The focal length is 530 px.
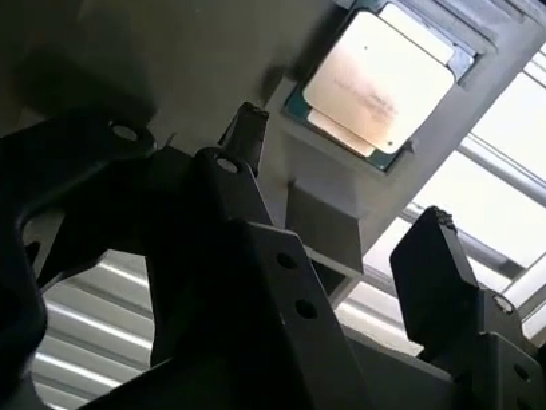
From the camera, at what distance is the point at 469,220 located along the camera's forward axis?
0.23m

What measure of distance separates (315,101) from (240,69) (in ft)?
0.10

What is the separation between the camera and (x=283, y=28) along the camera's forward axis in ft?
0.61

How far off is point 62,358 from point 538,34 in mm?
277

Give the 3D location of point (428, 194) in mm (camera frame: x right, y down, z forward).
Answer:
(68, -4, 226)

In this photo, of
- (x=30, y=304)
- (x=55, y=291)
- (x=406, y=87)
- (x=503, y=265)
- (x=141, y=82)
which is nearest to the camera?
(x=30, y=304)

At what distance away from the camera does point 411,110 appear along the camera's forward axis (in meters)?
0.18

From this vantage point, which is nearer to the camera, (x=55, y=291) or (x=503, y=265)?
(x=503, y=265)

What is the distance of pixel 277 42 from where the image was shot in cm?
18.8

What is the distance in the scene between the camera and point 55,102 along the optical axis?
0.21 meters

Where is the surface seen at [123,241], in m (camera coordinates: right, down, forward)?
(-0.028, 0.007, 0.103)

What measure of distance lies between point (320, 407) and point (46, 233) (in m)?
0.05

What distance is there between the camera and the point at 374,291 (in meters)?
0.26

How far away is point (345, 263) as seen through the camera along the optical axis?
0.20 meters

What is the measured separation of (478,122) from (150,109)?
0.13 meters

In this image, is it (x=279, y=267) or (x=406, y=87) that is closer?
(x=279, y=267)

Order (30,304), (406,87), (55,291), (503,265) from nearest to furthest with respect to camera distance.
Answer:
(30,304), (406,87), (503,265), (55,291)

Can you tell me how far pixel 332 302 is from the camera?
202mm

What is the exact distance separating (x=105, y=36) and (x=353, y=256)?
12.0 centimetres

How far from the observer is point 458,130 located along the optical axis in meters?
0.20

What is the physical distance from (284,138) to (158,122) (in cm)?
4.9

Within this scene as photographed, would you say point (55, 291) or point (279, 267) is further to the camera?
point (55, 291)

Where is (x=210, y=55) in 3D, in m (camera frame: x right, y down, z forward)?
(-0.022, -0.054, 0.192)
